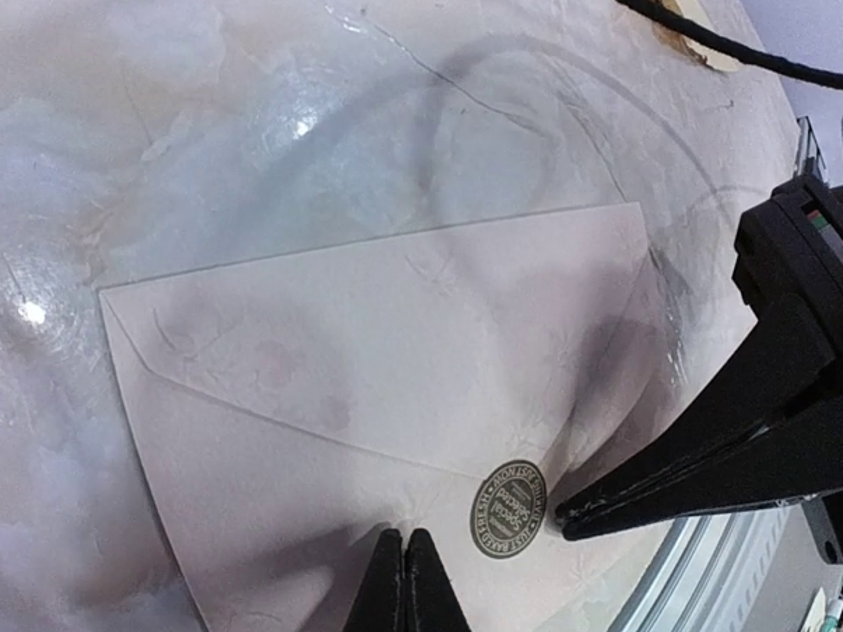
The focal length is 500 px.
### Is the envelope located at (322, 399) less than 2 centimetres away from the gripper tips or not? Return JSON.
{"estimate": false}

